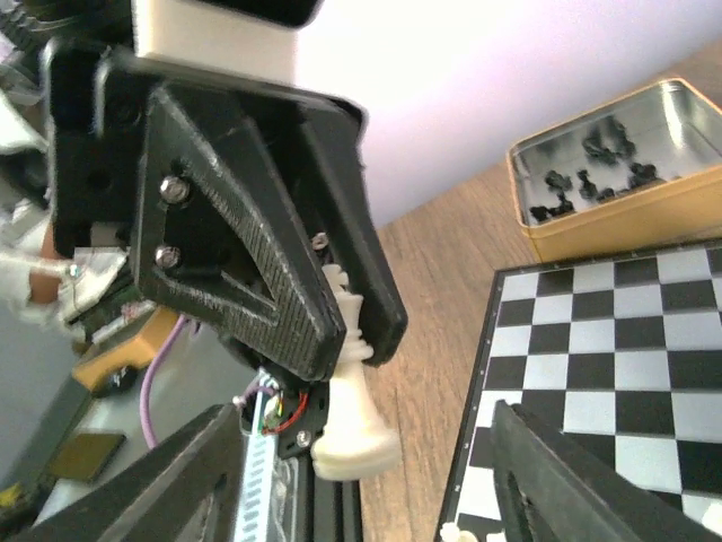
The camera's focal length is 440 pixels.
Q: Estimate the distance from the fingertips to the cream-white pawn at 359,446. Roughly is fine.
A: About 1 cm.
